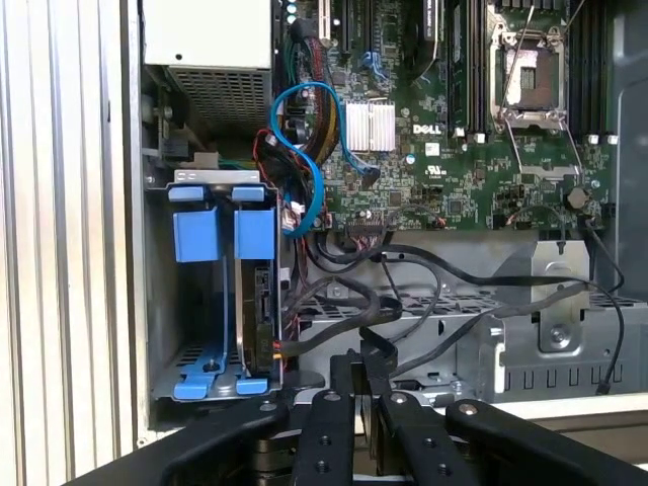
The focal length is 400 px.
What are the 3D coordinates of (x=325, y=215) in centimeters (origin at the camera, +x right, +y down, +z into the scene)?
(0.0, -2.8, 35.0)

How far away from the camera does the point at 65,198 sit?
0.348 m

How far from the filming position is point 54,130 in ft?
1.130

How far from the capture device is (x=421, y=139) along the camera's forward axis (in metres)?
0.362

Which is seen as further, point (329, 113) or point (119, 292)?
point (119, 292)

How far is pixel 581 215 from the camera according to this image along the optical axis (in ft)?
1.273

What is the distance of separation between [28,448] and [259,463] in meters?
0.374

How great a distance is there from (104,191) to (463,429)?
356 mm

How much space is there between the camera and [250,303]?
0.721ft

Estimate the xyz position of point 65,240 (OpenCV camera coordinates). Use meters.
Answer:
(-0.229, -0.006, 0.350)

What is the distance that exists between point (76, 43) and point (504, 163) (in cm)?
40.0

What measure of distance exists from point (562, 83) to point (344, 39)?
213 millimetres

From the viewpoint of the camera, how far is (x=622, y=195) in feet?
1.258

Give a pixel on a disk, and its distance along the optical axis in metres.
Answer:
(260, 305), 0.221 metres

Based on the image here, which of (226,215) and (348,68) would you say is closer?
(226,215)

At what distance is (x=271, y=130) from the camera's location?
266mm

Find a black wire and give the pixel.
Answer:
(383, 344)

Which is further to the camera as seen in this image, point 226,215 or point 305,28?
point 305,28

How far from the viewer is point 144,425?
198mm
